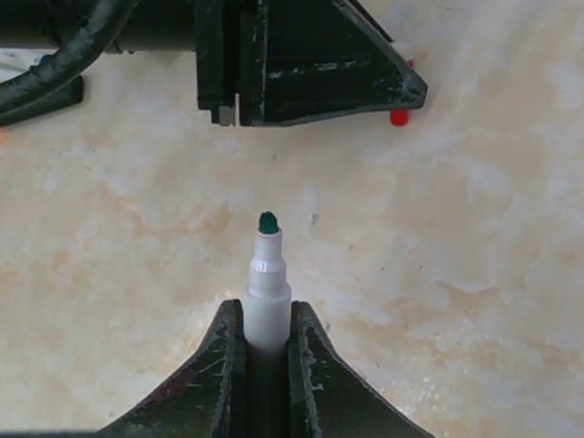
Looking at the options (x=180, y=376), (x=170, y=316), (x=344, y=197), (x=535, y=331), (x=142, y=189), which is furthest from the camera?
(x=142, y=189)

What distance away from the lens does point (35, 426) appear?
13.69 inches

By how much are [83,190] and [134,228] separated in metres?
0.05

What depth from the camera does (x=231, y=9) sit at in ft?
0.77

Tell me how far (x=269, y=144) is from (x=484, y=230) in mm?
126

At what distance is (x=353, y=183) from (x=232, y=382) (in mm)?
221

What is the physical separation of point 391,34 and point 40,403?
0.29 metres

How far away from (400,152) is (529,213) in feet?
0.23

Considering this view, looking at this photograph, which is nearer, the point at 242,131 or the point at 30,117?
the point at 242,131

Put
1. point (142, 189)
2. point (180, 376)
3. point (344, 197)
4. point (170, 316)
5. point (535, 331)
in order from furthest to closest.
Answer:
point (142, 189), point (170, 316), point (344, 197), point (535, 331), point (180, 376)

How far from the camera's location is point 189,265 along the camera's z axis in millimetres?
336

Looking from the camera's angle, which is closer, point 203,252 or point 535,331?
point 535,331

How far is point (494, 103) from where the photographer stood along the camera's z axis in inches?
11.47

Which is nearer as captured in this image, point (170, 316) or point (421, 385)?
point (421, 385)

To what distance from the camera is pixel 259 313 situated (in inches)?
4.52

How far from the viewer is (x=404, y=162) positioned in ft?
0.99

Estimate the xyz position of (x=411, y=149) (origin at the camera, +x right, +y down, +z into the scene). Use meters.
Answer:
(0.059, -0.034, 0.301)

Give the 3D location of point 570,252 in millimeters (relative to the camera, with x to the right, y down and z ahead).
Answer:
(119, 14, 258)

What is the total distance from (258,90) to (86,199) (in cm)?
18.0

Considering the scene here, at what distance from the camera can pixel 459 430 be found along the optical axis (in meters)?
0.26

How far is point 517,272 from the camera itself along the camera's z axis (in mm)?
265

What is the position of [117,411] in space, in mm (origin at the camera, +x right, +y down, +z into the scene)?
(-95, 105, 328)

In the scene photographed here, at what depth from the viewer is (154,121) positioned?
37.7cm
